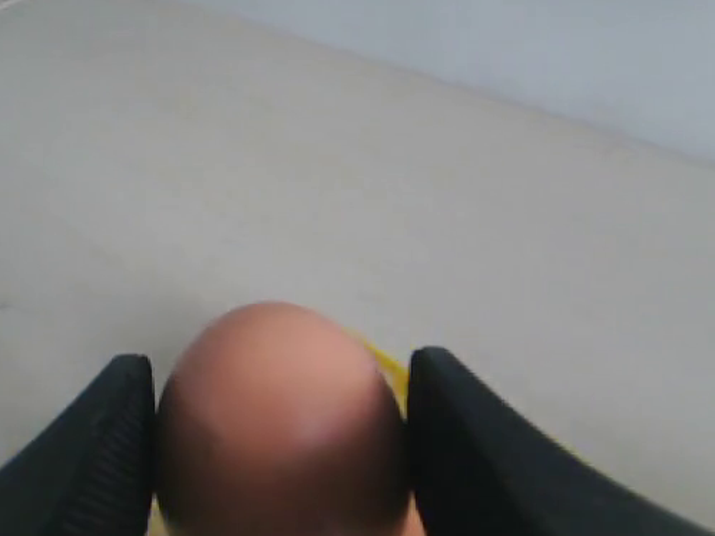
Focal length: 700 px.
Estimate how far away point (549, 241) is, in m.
0.381
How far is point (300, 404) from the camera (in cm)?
10.4
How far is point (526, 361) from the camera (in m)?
0.322
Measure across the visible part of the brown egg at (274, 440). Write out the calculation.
Real size ≈ 3.9 cm
Edges: (158, 440), (403, 440)
Size in the image = 403 - 158 = 245 px
